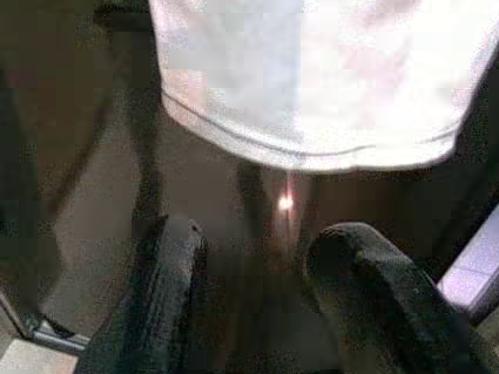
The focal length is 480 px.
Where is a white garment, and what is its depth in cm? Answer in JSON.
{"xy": [317, 54], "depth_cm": 22.8}
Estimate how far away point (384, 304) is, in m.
0.071
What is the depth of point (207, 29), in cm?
23.7
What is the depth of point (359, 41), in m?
0.221
